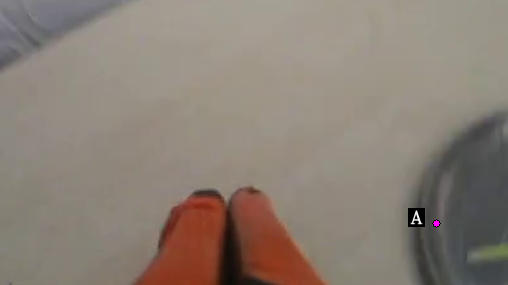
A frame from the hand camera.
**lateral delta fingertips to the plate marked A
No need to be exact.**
right by 0.15 m

